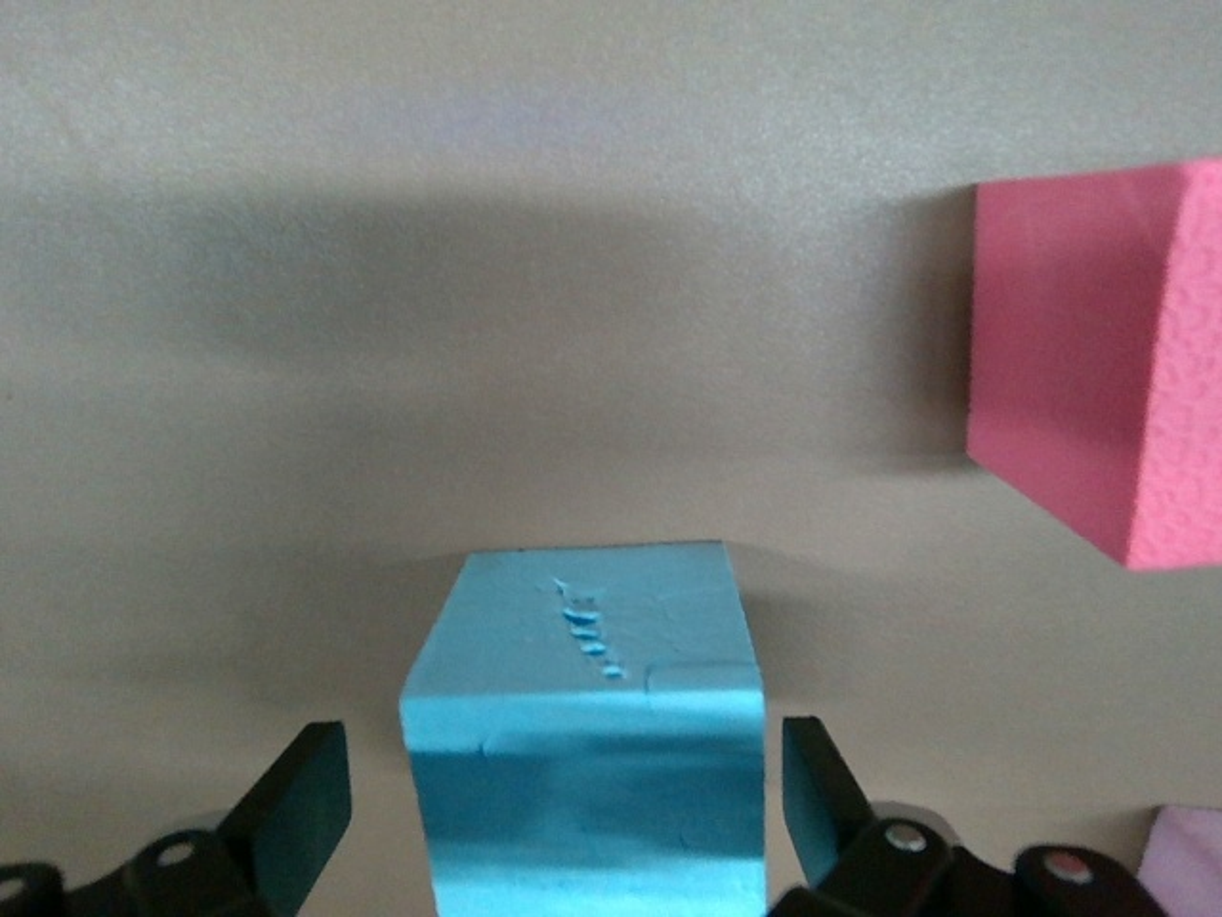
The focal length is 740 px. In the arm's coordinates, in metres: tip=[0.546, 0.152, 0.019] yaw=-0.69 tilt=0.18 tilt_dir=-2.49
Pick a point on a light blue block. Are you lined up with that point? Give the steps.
Light blue block: pixel (583, 707)
Going straight down, the gripper lands at: (566, 730)
Error right in the picture: about 0.007 m
Error up in the picture: about 0.032 m
Picture right, in the arm's axes = (cos(yaw), sin(yaw)) = (cos(-0.69), sin(-0.69)) = (0.771, -0.637)
Picture up, in the arm's axes = (-sin(yaw), cos(yaw)) = (0.637, 0.771)
Move = error right * picture right + error up * picture up = 0.007 * (0.771, -0.637) + 0.032 * (0.637, 0.771) = (0.026, 0.020) m
Goal = tip + move = (0.546, 0.152) + (0.026, 0.020) = (0.572, 0.172) m
Distance to move = sqrt(0.026^2 + 0.020^2) = 0.033 m
Lined up (within 0.02 m)? 0.033 >= 0.02, so no
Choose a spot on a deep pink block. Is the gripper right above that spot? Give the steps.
Deep pink block: pixel (1096, 314)
Going straight down, the gripper lands at: (566, 730)
Error right in the picture: about 0.088 m
Error up in the picture: about 0.092 m
Picture right, in the arm's axes = (cos(yaw), sin(yaw)) = (cos(-0.69), sin(-0.69)) = (0.771, -0.637)
Picture up, in the arm's axes = (-sin(yaw), cos(yaw)) = (0.637, 0.771)
Move = error right * picture right + error up * picture up = 0.088 * (0.771, -0.637) + 0.092 * (0.637, 0.771) = (0.126, 0.015) m
Goal = tip + move = (0.546, 0.152) + (0.126, 0.015) = (0.672, 0.167) m
Distance to move = sqrt(0.126^2 + 0.015^2) = 0.127 m
Lined up (within 0.02 m)? 0.127 >= 0.02, so no
